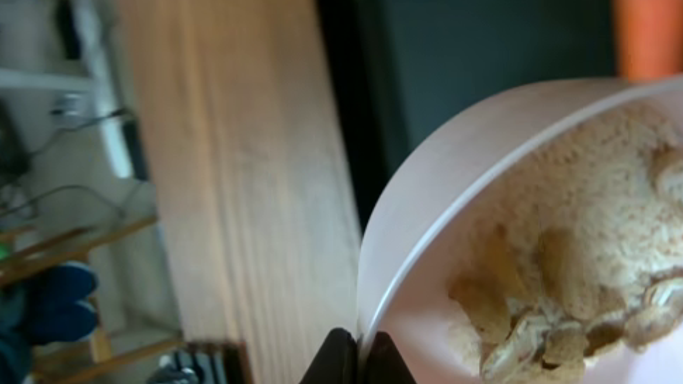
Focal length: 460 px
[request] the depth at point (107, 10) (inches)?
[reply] 55.5 inches or so.
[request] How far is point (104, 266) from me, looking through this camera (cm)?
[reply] About 158.5 centimetres.
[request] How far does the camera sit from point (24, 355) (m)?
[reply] Its depth is about 1.093 metres.
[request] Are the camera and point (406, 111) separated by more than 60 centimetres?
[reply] nope
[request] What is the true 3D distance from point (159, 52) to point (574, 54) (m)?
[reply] It comes to 0.306 metres.
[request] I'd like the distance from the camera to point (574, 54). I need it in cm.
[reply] 23.3 centimetres, roughly.
